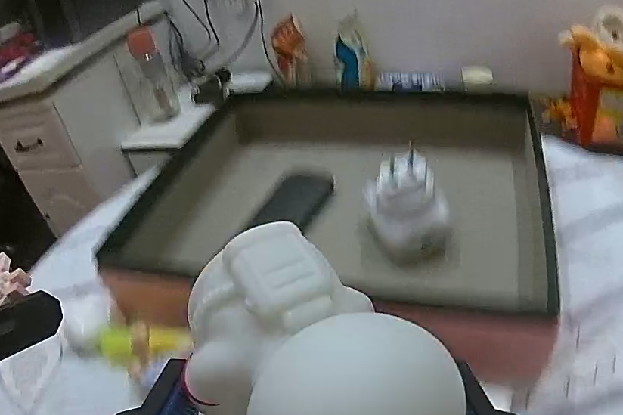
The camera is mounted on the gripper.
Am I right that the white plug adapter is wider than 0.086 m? Nope
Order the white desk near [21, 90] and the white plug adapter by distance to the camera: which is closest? The white plug adapter
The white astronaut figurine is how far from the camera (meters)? 0.084 m
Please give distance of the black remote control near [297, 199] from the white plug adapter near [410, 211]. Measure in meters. 0.102 m
